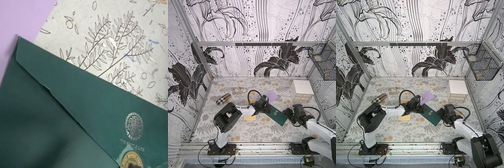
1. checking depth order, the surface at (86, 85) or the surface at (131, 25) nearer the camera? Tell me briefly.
the surface at (86, 85)
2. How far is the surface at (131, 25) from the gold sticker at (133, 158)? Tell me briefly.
approx 10.4 cm
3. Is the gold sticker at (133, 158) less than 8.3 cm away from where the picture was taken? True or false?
False
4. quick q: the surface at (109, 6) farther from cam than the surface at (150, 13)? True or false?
False
